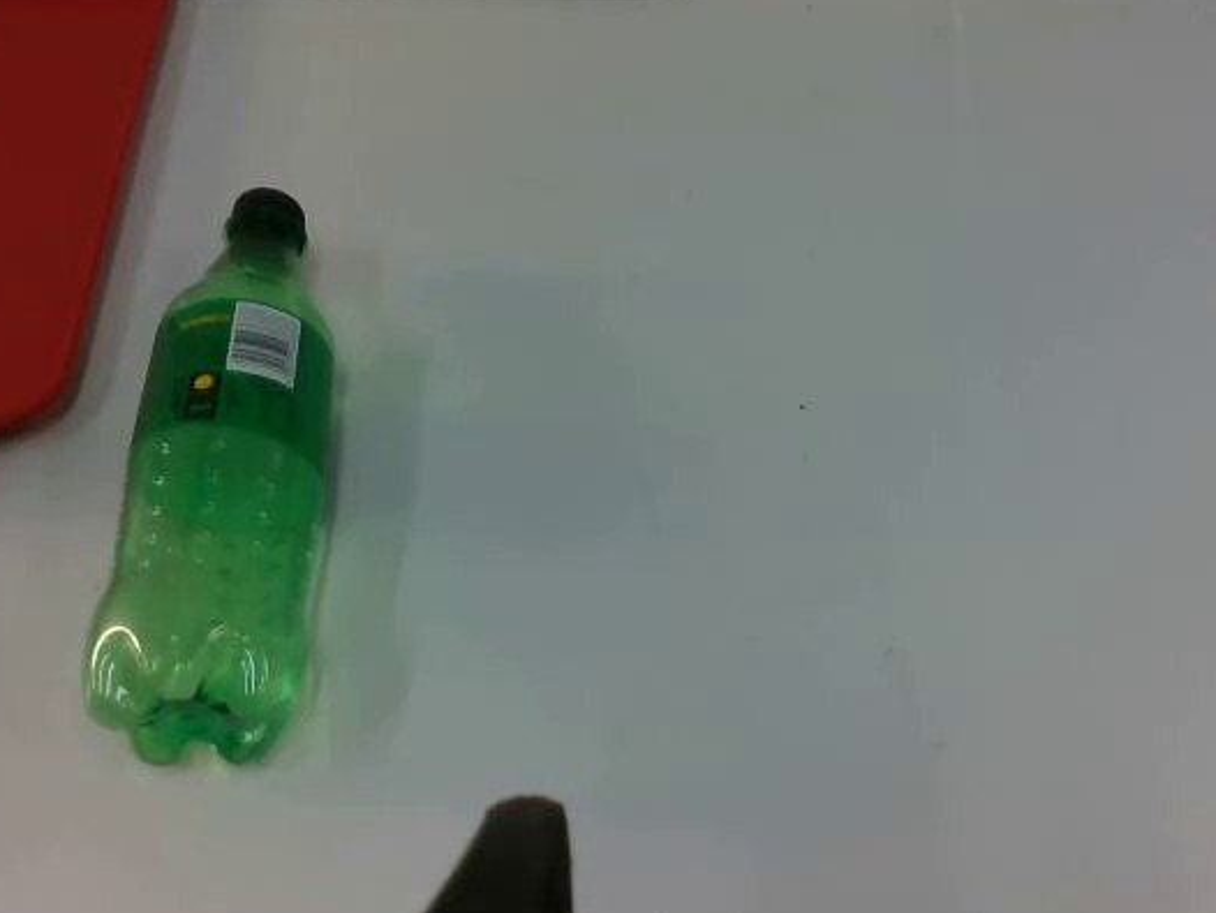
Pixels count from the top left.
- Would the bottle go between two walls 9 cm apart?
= yes
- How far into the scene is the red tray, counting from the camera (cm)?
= 72.3
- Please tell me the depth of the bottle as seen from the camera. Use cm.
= 42.0
